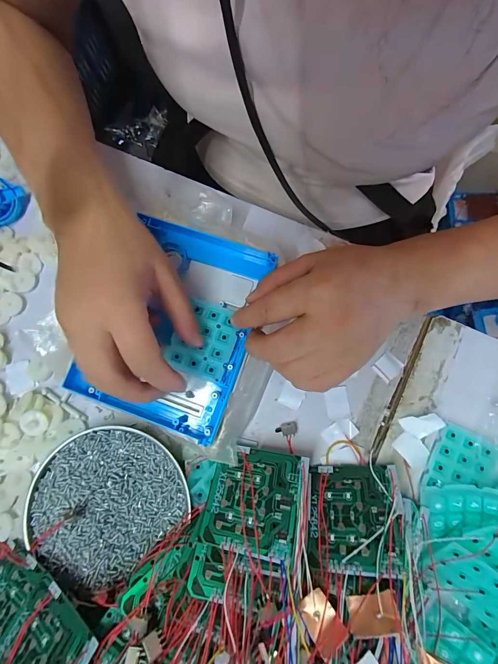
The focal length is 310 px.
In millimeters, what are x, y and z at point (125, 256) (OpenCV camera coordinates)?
(-78, -48, 196)

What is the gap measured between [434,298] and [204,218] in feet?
0.66

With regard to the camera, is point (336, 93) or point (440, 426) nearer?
point (336, 93)

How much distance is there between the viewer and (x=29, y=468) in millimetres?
280

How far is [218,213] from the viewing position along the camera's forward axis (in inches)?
11.10

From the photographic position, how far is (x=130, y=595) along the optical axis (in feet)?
0.71

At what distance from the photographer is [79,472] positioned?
9.95 inches

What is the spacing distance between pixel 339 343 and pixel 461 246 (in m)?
0.11

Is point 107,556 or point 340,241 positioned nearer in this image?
point 107,556

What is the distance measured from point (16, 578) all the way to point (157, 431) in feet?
0.48

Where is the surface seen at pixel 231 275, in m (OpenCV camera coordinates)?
(-0.016, -0.050, 0.274)

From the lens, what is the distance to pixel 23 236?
31.9 cm

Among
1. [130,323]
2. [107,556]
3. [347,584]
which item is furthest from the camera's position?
[107,556]

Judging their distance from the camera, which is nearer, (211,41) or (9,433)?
(211,41)

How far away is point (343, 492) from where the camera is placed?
0.25 meters

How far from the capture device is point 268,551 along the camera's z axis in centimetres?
21.6

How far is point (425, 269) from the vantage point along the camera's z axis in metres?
0.21

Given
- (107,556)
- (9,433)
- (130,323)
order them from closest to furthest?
1. (130,323)
2. (107,556)
3. (9,433)

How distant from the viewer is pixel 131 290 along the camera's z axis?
0.604ft

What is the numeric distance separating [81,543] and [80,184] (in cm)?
26.9

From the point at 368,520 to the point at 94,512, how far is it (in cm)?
21.6

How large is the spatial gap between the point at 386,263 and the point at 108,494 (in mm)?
281

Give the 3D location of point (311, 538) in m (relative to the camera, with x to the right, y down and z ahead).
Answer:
(0.048, 0.156, 0.233)
